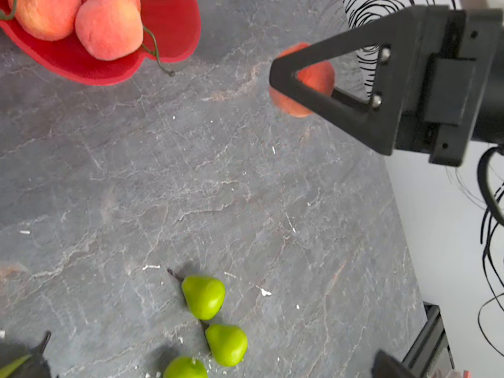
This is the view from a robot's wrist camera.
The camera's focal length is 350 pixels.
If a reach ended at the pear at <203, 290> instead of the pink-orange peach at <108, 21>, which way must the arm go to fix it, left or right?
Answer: left
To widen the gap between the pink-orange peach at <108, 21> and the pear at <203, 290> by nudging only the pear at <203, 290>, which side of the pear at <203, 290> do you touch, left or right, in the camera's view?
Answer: left
